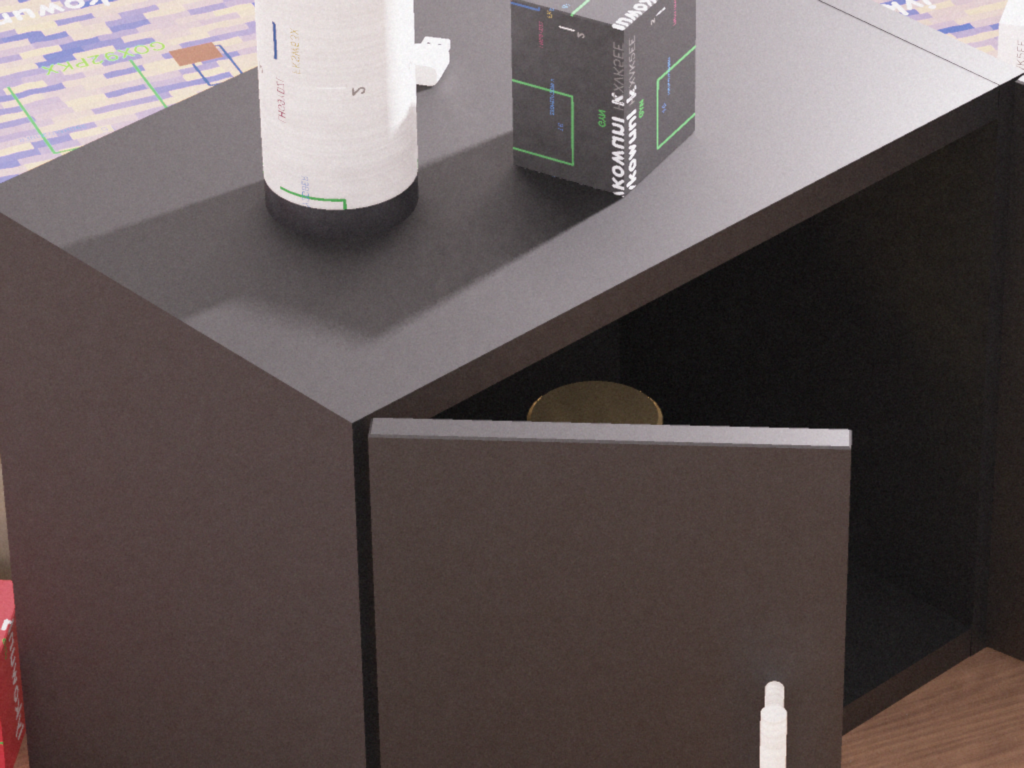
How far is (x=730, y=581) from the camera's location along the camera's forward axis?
6.217ft

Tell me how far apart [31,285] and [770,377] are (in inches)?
17.80

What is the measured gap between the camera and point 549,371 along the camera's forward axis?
2.364 m

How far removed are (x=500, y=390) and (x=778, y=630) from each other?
0.462 m

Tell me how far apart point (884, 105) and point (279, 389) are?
0.349 metres

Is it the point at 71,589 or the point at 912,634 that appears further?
the point at 912,634

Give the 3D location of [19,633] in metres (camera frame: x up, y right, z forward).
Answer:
(-0.118, -0.234, 2.159)

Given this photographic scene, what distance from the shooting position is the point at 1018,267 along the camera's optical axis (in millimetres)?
2155

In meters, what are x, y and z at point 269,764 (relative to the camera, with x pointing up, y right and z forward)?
(-0.170, -0.108, 2.033)

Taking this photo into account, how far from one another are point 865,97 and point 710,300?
0.838ft

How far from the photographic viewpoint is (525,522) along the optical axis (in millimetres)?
1885

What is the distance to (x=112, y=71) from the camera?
461.4cm

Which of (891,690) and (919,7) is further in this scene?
(919,7)

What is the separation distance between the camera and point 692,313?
2.339 m

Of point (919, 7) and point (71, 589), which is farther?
point (919, 7)

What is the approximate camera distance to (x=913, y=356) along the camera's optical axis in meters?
2.222

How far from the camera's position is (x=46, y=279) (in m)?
2.011
